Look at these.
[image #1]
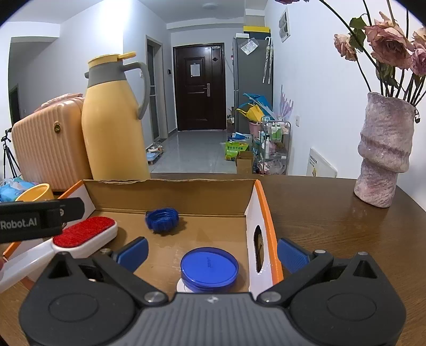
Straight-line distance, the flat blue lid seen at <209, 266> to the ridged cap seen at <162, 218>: 0.12 meters.
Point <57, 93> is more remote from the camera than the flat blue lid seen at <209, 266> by 1.96 meters.
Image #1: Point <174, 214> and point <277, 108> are 2.32 meters apart.
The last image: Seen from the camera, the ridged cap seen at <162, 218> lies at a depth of 0.30 meters.
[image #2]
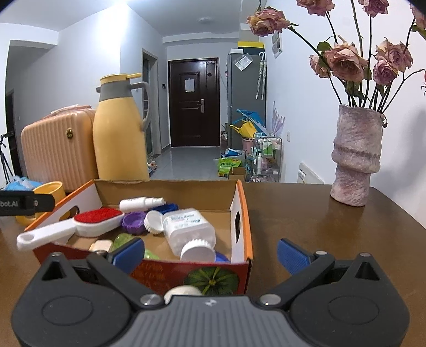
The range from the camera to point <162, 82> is 4.05 meters.
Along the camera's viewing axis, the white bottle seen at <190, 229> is 0.26 meters out.
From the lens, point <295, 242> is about 0.31 meters away.
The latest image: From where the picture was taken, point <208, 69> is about 4.13 meters away.
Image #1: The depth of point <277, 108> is 2.18 meters.
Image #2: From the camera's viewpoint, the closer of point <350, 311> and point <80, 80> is point <350, 311>.
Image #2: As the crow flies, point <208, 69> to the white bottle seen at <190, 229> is 4.55 meters.
